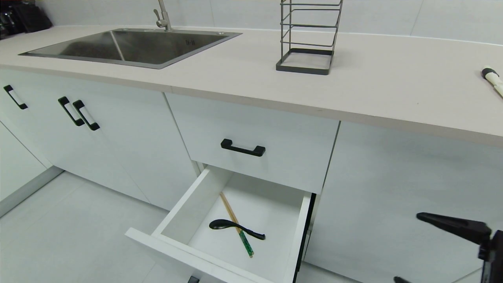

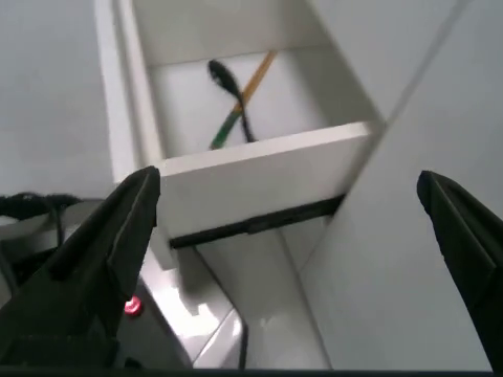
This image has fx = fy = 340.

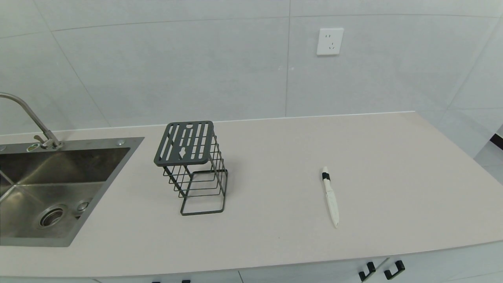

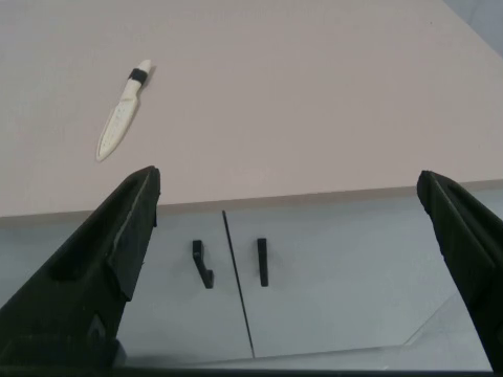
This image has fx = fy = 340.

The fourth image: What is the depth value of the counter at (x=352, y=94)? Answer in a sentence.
The photo places the counter at (x=352, y=94) at a depth of 42.6 cm.
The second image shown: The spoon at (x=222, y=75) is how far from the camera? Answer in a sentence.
The depth of the spoon at (x=222, y=75) is 52.3 cm.
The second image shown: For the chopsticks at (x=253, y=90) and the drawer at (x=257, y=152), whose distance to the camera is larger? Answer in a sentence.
When the chopsticks at (x=253, y=90) and the drawer at (x=257, y=152) are compared by camera distance, the farther is the chopsticks.
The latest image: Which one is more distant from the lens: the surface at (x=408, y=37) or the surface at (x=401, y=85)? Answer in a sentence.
Of the surface at (x=408, y=37) and the surface at (x=401, y=85), the one with the larger depth is the surface at (x=408, y=37).
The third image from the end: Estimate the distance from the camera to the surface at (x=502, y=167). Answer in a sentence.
The camera is separated from the surface at (x=502, y=167) by 20.2 cm.
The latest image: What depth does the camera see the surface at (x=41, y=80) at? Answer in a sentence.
The surface at (x=41, y=80) has a depth from the camera of 47.4 cm.
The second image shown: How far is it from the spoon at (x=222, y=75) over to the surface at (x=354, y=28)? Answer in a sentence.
As the crow flies, the spoon at (x=222, y=75) to the surface at (x=354, y=28) is 24.8 cm.
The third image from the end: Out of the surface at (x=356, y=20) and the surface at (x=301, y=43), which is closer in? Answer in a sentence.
Of the surface at (x=356, y=20) and the surface at (x=301, y=43), nearest the camera position is the surface at (x=356, y=20).
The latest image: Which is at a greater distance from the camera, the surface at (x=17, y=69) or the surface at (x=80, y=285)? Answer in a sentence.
Between the surface at (x=17, y=69) and the surface at (x=80, y=285), the object deeper in the scene is the surface at (x=17, y=69).
